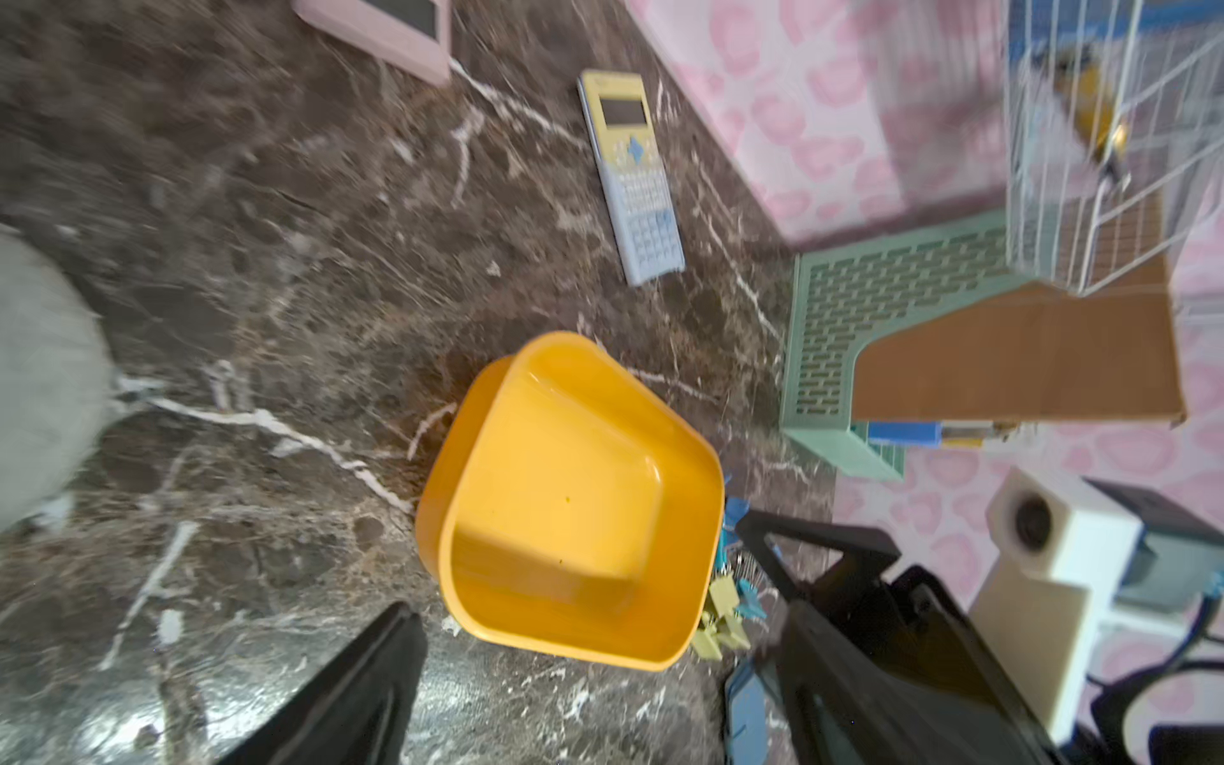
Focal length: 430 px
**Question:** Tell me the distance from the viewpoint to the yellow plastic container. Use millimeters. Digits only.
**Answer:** 337

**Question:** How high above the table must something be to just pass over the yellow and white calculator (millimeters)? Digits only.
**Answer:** 17

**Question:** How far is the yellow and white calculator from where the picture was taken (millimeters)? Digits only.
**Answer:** 384

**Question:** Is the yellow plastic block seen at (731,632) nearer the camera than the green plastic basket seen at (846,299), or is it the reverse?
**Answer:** yellow plastic block

